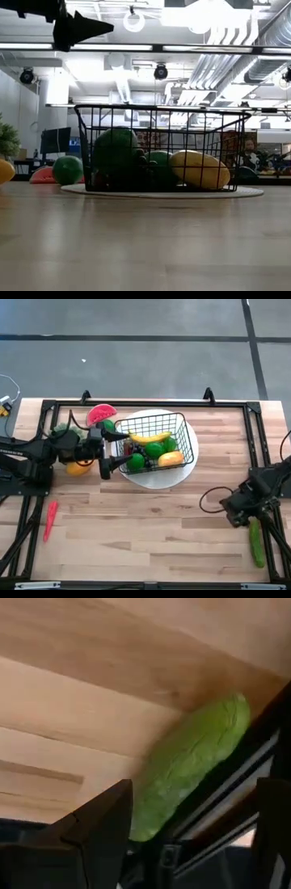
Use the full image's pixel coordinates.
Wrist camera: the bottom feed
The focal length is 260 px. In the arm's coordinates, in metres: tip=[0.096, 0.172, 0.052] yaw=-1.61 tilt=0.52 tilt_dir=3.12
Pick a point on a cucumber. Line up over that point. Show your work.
Cucumber: at (186, 763)
Going straight down, the gripper lands at: (188, 695)
Offset right in the image ≈ -0.001 m
Offset up in the image ≈ -0.029 m
Image right, in the arm's axes = (cos(yaw), sin(yaw)) = (cos(-1.61), sin(-1.61)) = (-0.039, -0.999)
Image up, in the arm's axes = (-sin(yaw), cos(yaw)) = (0.999, -0.039)
Move = offset right · image right + offset up · image up = -0.001 · (-0.039, -0.999) + (-0.029) · (0.999, -0.039) = (-0.029, 0.002) m
Target = tip + move = (0.096, 0.172) + (-0.029, 0.002) = (0.067, 0.174) m
Length of the move = √((-0.029)² + 0.002²) = 0.029 m
Lined up before moving (within 0.02 m)? 0.029 ≥ 0.02, so no
